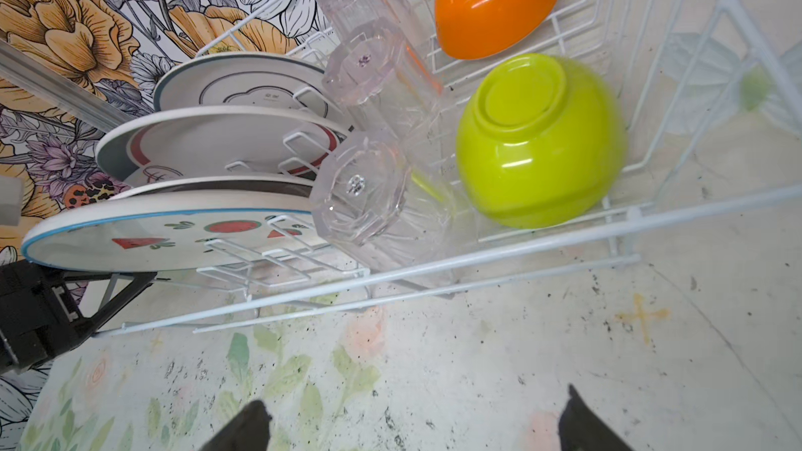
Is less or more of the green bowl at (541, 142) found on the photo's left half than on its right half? less
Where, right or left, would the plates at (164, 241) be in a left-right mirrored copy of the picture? right
